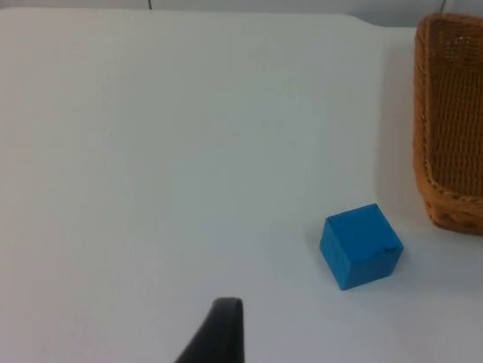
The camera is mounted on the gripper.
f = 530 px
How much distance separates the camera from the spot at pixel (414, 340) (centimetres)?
~44.1 centimeters
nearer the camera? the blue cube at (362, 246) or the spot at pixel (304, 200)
the blue cube at (362, 246)
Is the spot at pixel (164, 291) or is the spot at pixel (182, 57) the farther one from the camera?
the spot at pixel (182, 57)
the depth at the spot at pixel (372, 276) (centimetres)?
~46.5 centimeters
